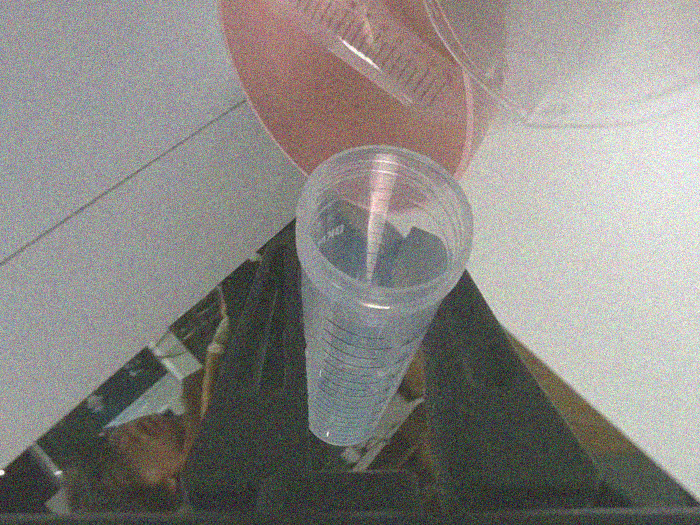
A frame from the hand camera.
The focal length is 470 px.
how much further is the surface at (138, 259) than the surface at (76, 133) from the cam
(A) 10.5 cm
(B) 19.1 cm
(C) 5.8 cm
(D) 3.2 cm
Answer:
(B) 19.1 cm
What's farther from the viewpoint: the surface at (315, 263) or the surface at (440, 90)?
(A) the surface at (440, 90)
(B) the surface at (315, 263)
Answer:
(A) the surface at (440, 90)
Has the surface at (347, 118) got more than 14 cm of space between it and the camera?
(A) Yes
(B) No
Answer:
(A) Yes
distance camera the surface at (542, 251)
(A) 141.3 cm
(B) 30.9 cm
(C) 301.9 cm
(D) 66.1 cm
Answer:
(B) 30.9 cm
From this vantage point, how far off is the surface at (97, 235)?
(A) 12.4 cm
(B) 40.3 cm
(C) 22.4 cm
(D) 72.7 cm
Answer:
(B) 40.3 cm
